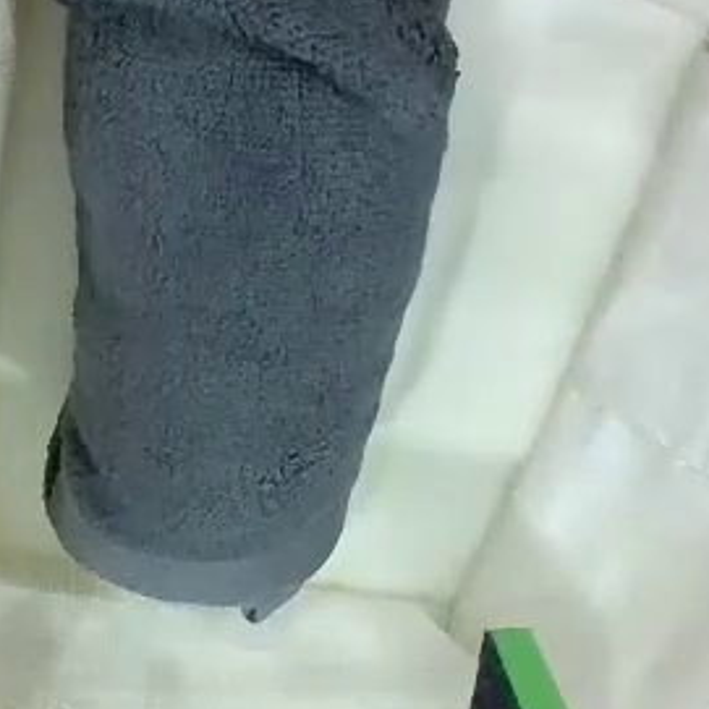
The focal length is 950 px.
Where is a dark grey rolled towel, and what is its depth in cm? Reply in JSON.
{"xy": [252, 194], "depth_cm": 17.0}
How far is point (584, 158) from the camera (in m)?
0.246
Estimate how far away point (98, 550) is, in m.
0.240
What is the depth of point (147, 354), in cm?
19.9
